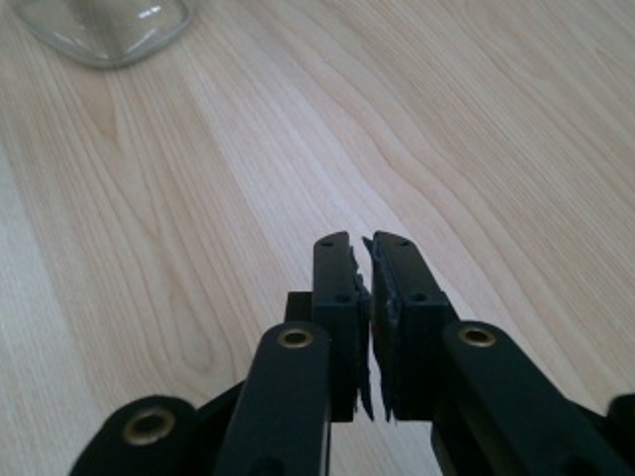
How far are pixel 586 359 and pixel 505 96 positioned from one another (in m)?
0.148

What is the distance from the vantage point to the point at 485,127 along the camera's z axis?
0.229m

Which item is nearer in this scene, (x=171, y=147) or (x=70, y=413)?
(x=70, y=413)

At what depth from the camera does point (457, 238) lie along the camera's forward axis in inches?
7.62

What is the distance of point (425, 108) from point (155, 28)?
0.144 metres

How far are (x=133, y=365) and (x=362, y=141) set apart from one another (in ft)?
0.454

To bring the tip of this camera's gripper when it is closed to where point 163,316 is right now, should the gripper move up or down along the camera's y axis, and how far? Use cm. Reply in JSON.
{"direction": "down", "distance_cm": 2.2}

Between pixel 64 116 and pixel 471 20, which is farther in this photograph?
pixel 471 20

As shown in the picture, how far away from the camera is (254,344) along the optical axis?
15.7 cm

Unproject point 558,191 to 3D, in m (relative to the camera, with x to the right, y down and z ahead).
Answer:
(0.123, -0.024, 0.217)

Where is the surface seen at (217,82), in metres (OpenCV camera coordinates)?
(-0.049, -0.076, 0.211)

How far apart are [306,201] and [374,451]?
0.332 feet

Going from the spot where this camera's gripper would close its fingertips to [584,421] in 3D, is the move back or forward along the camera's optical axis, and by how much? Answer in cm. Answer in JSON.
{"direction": "back", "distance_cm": 6.1}

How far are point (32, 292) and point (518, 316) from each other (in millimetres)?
188

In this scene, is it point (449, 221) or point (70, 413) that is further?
point (449, 221)

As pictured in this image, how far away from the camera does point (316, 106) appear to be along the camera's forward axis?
8.46 inches

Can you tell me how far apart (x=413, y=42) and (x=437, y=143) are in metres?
0.075

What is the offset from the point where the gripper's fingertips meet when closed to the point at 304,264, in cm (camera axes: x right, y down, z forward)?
(-1.6, 0.4, 6.2)

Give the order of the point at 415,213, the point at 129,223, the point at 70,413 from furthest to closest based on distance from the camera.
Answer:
the point at 415,213 → the point at 129,223 → the point at 70,413

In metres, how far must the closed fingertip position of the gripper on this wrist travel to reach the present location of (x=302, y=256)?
0.066

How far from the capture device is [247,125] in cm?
20.1

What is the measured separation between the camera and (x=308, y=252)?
177mm

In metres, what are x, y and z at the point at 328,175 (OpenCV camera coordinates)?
(0.005, -0.029, 0.197)

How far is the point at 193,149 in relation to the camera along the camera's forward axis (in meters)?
0.190

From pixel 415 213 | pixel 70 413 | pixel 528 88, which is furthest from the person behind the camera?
pixel 528 88

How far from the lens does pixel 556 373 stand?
0.566 feet

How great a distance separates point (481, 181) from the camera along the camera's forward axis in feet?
0.694
